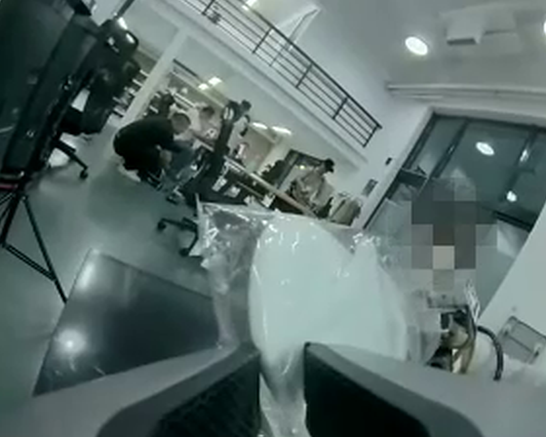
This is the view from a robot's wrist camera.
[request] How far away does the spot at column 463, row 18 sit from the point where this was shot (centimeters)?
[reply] 398.9 centimeters
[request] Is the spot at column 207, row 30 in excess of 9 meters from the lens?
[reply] no
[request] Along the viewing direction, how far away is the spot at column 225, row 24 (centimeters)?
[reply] 517.3 centimeters
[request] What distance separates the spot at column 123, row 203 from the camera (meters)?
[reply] 2.258 meters
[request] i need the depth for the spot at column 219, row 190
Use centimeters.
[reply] 239.2 centimeters
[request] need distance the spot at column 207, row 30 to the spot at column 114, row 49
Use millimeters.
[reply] 4055 millimeters
